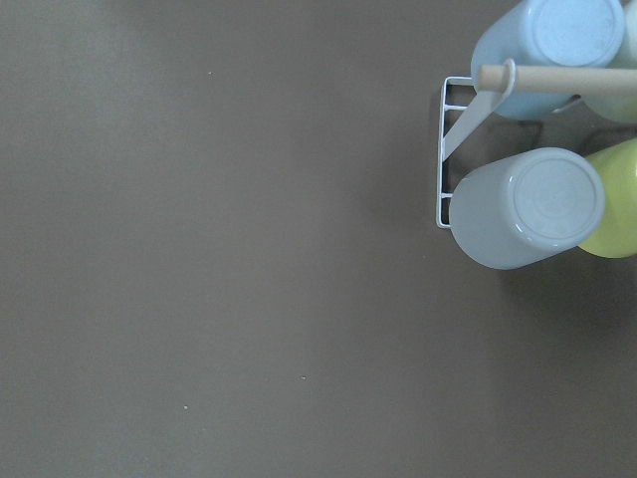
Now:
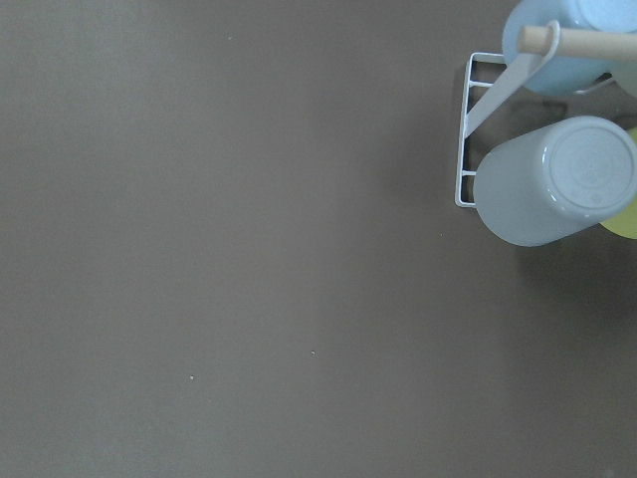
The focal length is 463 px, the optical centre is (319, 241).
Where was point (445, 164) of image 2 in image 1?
[425, 186]
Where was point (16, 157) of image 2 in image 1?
[6, 198]
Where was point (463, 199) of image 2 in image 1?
[443, 221]
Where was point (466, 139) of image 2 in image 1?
[444, 162]
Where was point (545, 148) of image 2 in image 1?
[510, 180]
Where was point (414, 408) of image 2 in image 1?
[405, 430]
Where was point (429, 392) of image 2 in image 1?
[419, 413]
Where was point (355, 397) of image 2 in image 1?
[347, 421]
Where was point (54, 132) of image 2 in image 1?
[42, 172]
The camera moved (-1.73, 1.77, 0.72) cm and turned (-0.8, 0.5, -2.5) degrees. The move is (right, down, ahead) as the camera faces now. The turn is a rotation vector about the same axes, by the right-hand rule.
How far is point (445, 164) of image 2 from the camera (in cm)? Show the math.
Match in image 1: (425, 186)
Lens distortion: small
Corrected for the turn = (425, 186) rotated by (0.8, -0.5, 2.5) degrees = (423, 184)
Shift in x = 423 - 445 = -22 px
Pixels from centre = 423 - 319 = 104 px
Depth = (focal length * move right - pixels from centre * move ahead) / shift = (463 * (-1.73) - 104 * 0.72) / (-22) = (-800.99 - 74.88) / (-22) = -875.87 / (-22) = 39.8 cm
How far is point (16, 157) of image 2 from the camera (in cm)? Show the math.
Match in image 1: (6, 198)
Lens distortion: small
Corrected for the turn = (6, 198) rotated by (0.8, -0.5, 2.5) degrees = (2, 177)
Shift in y = 177 - 157 = 20 px
Pixels from centre = 177 - 241 = -64 px
Depth = (focal length * move down - pixels from centre * move ahead) / shift = (463 * 1.77 - (-64) * 0.72) / 20 = (819.51 - (-46.08)) / 20 = 865.59 / 20 = 43.3 cm
